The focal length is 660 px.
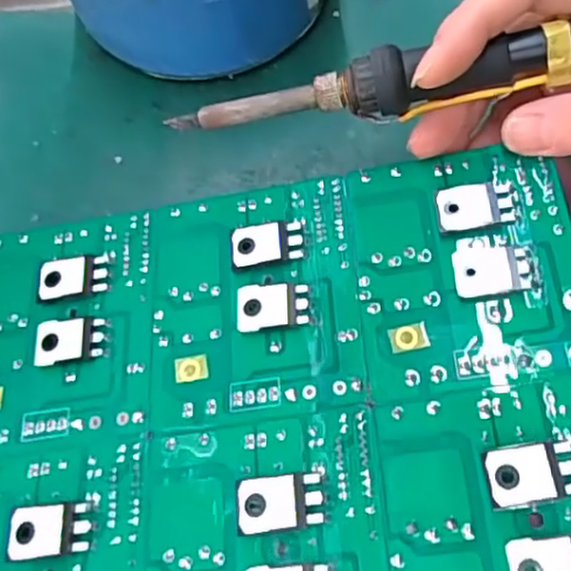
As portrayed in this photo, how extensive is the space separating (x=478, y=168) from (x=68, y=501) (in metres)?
0.171

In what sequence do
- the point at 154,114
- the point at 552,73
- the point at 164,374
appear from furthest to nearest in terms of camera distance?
the point at 154,114 → the point at 164,374 → the point at 552,73

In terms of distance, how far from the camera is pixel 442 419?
19.9cm

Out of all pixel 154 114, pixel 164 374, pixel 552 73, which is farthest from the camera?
pixel 154 114

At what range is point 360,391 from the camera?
209mm

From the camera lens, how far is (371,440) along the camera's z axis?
204 millimetres

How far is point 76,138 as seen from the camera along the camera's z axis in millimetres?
302

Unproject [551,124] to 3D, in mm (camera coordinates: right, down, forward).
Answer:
(87, -52, 207)

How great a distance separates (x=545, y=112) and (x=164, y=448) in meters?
0.164

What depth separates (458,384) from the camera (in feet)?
0.660

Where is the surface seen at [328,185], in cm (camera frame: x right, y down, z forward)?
(1.6, -3.6, 23.8)

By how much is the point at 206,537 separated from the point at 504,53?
17.6 cm

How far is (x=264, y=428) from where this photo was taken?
0.214 metres

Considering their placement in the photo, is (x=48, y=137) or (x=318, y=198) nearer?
(x=318, y=198)

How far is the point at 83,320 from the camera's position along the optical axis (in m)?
0.240

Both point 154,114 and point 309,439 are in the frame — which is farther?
point 154,114

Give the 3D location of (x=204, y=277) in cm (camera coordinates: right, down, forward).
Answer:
(-2.8, -0.3, 23.8)

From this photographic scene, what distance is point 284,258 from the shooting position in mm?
229

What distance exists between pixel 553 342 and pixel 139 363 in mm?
135

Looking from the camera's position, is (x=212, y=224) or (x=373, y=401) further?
(x=212, y=224)

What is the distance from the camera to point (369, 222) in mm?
228

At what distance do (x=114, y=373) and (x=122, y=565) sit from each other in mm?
59
